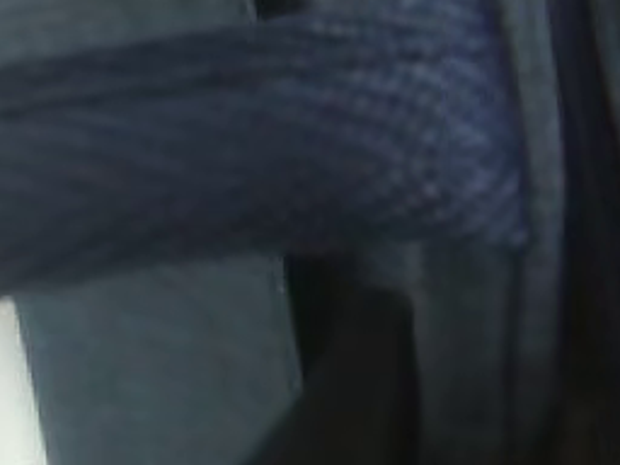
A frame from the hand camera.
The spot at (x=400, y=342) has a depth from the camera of 10.4 cm.
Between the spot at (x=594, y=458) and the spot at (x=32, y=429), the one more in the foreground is the spot at (x=594, y=458).
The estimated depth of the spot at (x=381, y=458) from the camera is 8.9 cm.
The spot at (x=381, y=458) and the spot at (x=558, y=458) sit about 1.3 cm from each other.
